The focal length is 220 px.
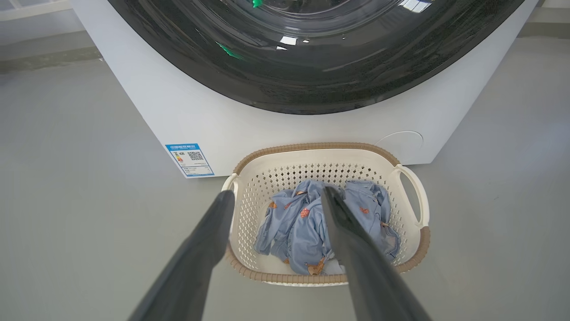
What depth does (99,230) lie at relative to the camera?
1.490ft

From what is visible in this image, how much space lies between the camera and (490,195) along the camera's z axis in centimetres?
44.6

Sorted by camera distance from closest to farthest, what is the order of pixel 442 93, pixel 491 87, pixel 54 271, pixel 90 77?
pixel 442 93, pixel 54 271, pixel 491 87, pixel 90 77

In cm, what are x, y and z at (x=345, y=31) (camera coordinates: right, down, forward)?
(7.6, -15.5, 26.9)

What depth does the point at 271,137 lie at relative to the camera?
40.3cm

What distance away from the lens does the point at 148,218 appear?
0.47 metres

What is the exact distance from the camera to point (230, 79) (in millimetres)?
283

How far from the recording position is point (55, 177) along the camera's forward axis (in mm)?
550

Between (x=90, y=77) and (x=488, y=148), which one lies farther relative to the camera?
(x=90, y=77)

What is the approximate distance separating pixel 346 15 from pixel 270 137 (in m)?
0.22

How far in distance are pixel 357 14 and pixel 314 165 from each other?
25.0 cm

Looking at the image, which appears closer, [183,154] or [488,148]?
[183,154]

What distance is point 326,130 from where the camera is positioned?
39.7 centimetres

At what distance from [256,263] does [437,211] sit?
0.36 m

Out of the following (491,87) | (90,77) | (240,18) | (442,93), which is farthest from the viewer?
(90,77)

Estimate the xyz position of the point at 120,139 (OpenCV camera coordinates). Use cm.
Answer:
(-47.1, -4.9, 62.2)

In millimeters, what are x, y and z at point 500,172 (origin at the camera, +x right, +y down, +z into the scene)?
(492, 35, 479)

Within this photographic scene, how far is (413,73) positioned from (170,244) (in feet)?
1.63

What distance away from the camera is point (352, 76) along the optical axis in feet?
0.91

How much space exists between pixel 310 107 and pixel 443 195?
0.36 m

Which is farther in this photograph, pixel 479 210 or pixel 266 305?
pixel 479 210

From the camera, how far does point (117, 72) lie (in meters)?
0.30

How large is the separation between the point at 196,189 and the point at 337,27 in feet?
1.40
